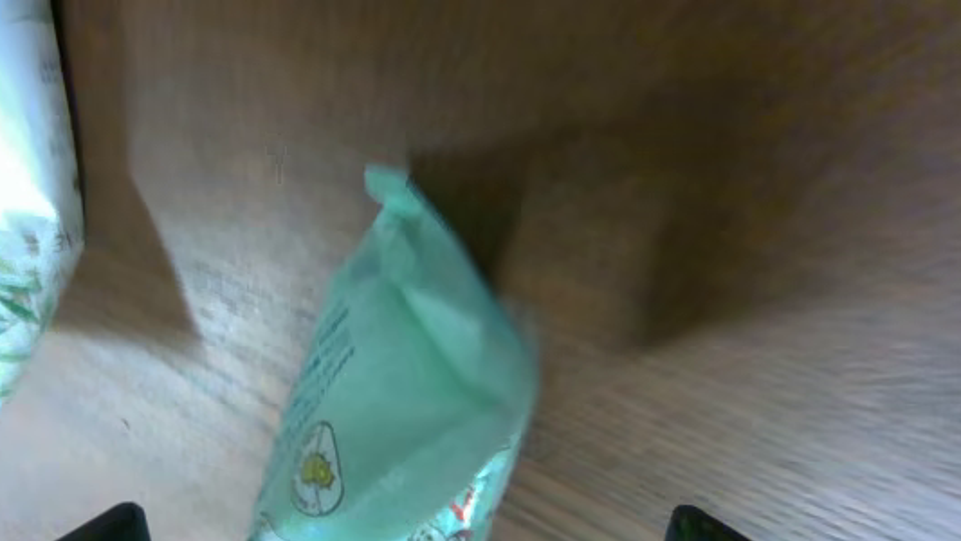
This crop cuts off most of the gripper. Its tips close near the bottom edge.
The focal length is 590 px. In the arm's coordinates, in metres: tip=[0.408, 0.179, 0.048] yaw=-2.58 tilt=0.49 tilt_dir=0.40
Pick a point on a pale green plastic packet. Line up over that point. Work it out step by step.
Pale green plastic packet: at (411, 403)
Where the gripper would land: (441, 485)
Gap right in the picture ≈ -0.008 m
Gap up in the picture ≈ 0.013 m
Picture right, in the arm's axes = (cos(yaw), sin(yaw)) = (cos(-2.58), sin(-2.58)) = (-0.846, -0.533)
Picture up, in the arm's axes = (-sin(yaw), cos(yaw)) = (0.533, -0.846)
Move = gap right × picture right + gap up × picture up = -0.008 × (-0.846, -0.533) + 0.013 × (0.533, -0.846) = (0.014, -0.007) m
Goal = tip + move = (0.408, 0.179) + (0.014, -0.007) = (0.422, 0.172) m
Distance to move = √(0.014² + (-0.007)²) = 0.016 m
Lined up before moving (within 0.02 m)? 0.016 < 0.02, so yes
